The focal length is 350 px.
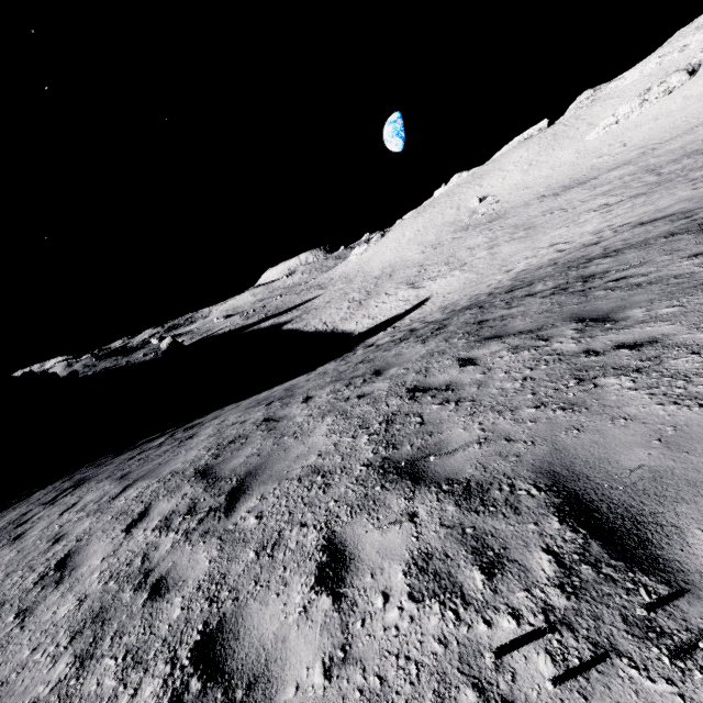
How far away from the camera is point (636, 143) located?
44.7 m

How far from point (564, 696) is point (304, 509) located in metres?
2.63

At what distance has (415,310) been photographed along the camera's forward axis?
1308 inches

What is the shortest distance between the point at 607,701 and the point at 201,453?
7504 mm

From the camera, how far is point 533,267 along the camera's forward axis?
698 inches

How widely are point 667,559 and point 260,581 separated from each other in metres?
2.87

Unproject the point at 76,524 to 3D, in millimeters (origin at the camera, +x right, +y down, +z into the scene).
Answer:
(-5067, 3186, 6473)

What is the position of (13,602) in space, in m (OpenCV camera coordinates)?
(-4.39, 3.26, 4.57)

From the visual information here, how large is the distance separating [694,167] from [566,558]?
101 feet

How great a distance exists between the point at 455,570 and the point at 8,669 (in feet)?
14.4

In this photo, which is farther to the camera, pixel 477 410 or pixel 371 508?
pixel 477 410

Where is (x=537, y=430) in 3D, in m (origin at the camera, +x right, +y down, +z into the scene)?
(1.79, 0.76, 3.39)

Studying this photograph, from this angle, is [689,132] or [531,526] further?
[689,132]

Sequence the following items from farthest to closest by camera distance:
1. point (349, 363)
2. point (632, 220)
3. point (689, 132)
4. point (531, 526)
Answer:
point (689, 132)
point (632, 220)
point (349, 363)
point (531, 526)

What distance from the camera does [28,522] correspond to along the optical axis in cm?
852

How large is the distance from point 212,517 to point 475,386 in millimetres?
3886

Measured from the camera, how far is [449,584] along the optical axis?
2275 mm

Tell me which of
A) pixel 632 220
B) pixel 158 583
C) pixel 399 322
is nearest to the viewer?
pixel 158 583

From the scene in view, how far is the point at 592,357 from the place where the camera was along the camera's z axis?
429 cm

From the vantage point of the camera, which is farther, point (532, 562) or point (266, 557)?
point (266, 557)

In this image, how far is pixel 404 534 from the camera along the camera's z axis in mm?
2828

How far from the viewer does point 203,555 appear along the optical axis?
3.74 meters

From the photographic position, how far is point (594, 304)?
618 centimetres
